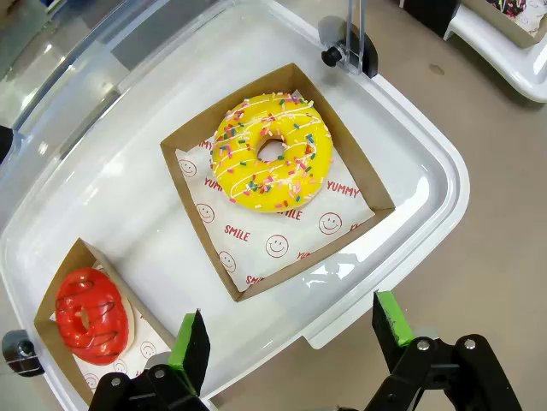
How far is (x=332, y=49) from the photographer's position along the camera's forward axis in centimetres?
21.0

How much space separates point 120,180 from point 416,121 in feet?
0.891

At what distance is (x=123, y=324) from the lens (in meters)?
0.233

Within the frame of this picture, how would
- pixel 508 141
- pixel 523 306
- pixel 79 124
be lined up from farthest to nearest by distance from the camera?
pixel 79 124 → pixel 508 141 → pixel 523 306

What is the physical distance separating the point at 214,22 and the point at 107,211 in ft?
0.732

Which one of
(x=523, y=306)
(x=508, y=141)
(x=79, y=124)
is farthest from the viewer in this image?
(x=79, y=124)

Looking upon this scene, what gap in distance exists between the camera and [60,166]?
287 millimetres

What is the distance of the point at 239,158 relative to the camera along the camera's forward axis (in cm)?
22.2

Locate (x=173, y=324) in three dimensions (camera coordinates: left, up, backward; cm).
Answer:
(8.7, -10.0, -24.8)

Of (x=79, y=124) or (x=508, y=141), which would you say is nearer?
(x=508, y=141)

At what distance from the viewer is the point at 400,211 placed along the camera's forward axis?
226 millimetres

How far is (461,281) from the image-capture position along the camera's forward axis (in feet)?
0.715

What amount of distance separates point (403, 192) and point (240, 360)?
185 millimetres

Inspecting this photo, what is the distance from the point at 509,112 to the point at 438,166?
12.0 cm

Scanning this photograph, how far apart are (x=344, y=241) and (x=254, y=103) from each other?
0.408ft

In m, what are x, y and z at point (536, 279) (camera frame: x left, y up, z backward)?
(-0.241, -0.064, -0.203)

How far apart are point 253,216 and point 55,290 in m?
0.214

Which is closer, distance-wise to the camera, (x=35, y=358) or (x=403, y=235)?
(x=403, y=235)

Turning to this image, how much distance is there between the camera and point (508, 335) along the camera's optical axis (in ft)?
0.661

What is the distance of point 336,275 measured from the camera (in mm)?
229

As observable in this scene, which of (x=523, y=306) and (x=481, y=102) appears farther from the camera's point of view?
(x=481, y=102)

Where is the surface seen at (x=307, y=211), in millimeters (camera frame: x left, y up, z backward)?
(-27, -2, -242)

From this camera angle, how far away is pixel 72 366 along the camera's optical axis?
24.5 cm
